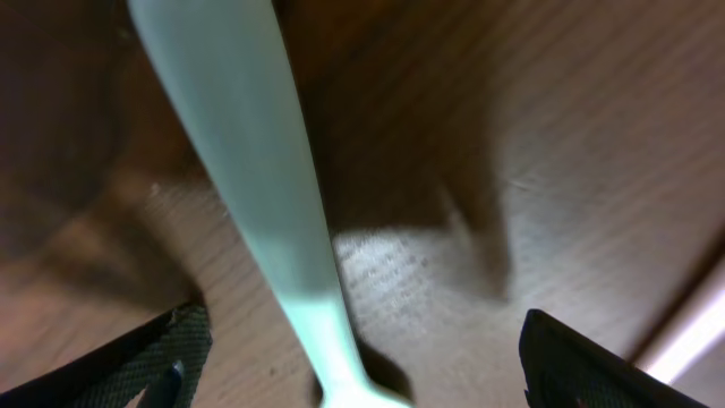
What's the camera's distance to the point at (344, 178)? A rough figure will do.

0.08 metres

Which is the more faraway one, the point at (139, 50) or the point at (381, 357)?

The point at (381, 357)

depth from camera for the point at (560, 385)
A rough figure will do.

0.08 metres

